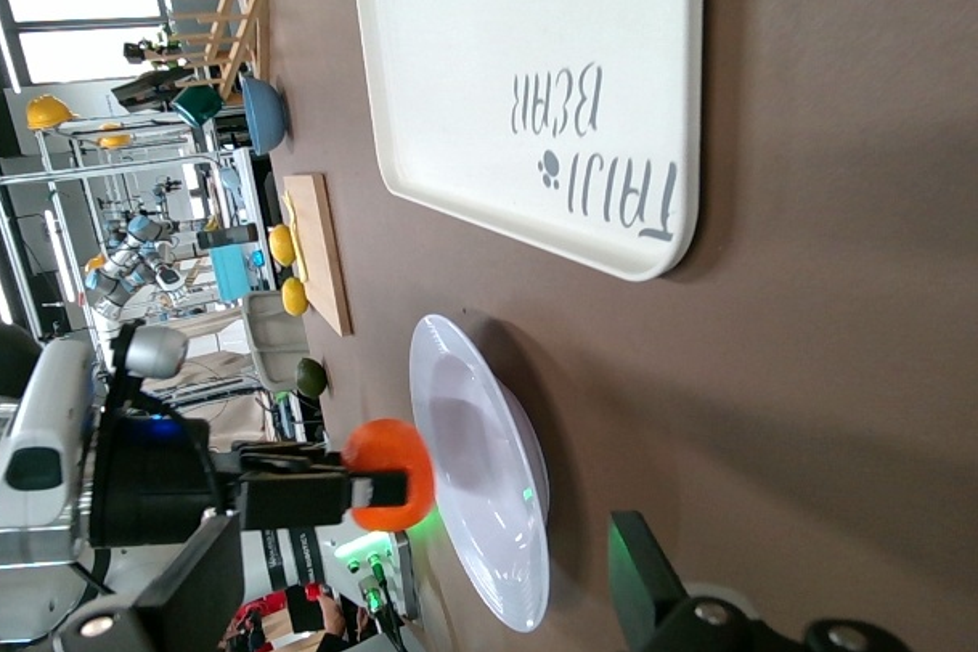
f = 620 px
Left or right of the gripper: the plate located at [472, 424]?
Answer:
Right
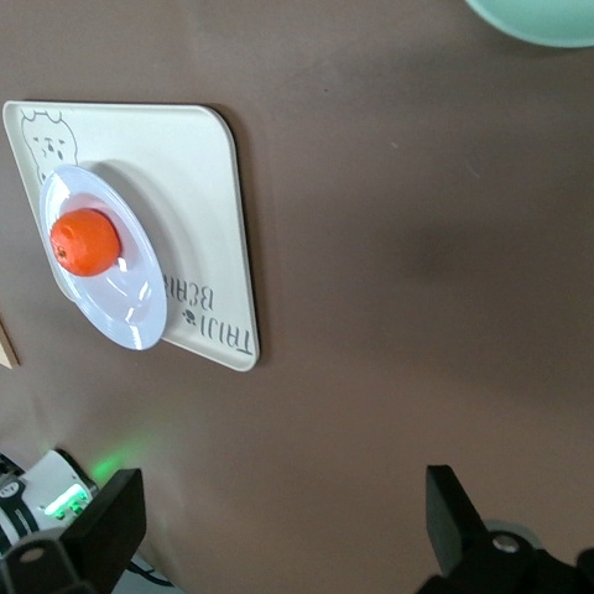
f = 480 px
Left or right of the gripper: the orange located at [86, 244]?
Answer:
Left
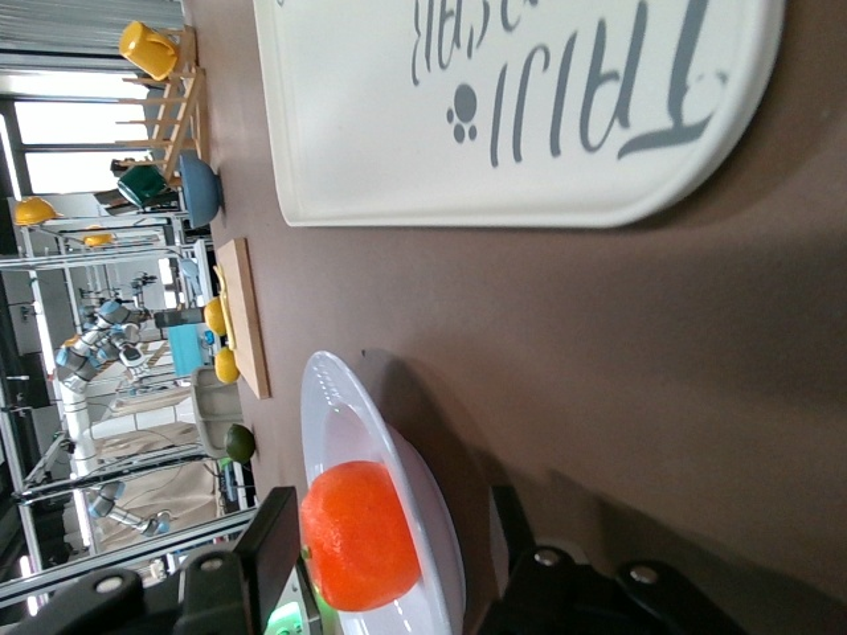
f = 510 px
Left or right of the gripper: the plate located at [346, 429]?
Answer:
Left
